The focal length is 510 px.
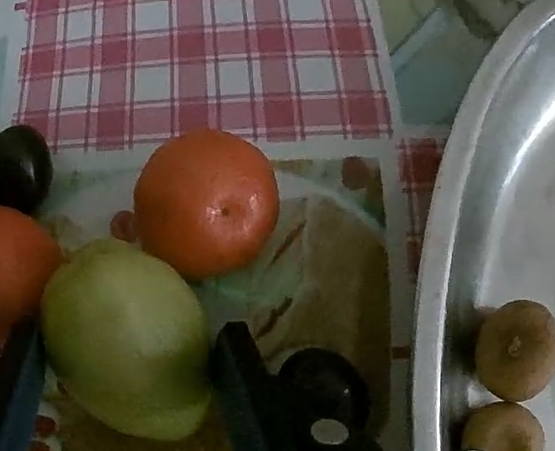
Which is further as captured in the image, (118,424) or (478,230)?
(478,230)

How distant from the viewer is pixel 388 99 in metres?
0.156

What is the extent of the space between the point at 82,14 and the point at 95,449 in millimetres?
144

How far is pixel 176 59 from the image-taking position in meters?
0.156

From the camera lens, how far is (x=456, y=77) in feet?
0.521

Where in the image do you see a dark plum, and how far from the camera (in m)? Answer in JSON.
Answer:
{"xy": [7, 166], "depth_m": 0.126}

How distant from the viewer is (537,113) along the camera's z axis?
148 mm

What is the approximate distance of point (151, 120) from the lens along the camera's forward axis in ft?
0.497

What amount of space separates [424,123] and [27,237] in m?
0.120

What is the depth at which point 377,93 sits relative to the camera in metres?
0.156

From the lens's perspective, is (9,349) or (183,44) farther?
(183,44)

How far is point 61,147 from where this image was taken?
0.149 metres

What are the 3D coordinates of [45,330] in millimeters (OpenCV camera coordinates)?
(-51, 24, 103)

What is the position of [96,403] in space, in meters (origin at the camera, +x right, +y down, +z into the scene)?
(-0.038, 0.040, 0.104)

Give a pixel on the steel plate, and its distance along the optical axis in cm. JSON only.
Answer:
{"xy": [542, 101], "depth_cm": 14.7}

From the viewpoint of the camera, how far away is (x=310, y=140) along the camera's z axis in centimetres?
15.2

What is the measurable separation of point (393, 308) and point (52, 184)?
0.358 feet

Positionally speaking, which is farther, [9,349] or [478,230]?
[478,230]

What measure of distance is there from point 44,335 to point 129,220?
5.0cm
